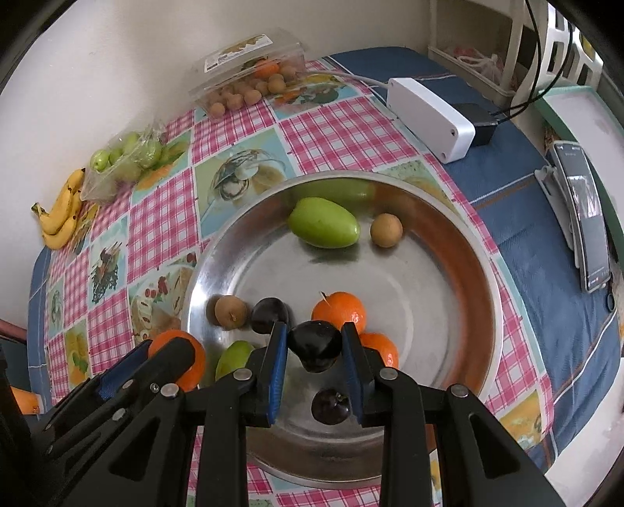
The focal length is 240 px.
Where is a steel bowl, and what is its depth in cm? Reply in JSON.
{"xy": [429, 242], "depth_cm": 16.7}
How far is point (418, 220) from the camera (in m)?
0.166
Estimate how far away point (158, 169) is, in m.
0.285
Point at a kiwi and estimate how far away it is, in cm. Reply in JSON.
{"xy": [231, 310], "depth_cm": 16.9}
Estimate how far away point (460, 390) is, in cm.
6.3
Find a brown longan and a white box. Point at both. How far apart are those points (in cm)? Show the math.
Brown longan: pixel (385, 229), depth ≈ 16.6 cm
White box: pixel (429, 117), depth ≈ 17.9 cm
Gap in the image plane ≈ 13.5 cm
Depth gap = 17.9 − 16.6 = 1.3 cm
Distance = √(gap in the image plane² + depth gap²) = √(13.5² + 1.3²) = 13.6 cm
